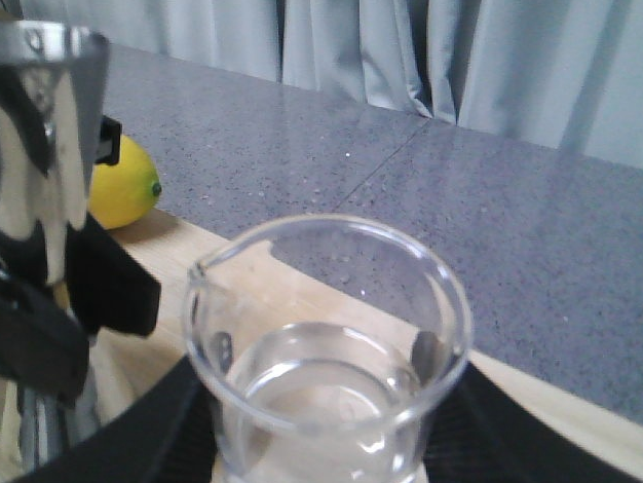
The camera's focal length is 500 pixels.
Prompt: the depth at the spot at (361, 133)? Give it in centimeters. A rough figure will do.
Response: about 52 centimeters

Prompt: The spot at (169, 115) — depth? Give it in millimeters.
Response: about 531 millimeters

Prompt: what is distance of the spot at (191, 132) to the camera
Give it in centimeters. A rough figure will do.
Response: about 50 centimeters

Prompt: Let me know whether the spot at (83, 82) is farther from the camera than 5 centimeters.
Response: yes

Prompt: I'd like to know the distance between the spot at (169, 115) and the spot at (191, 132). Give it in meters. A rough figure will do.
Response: about 0.05 meters

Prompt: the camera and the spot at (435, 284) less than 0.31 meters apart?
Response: yes

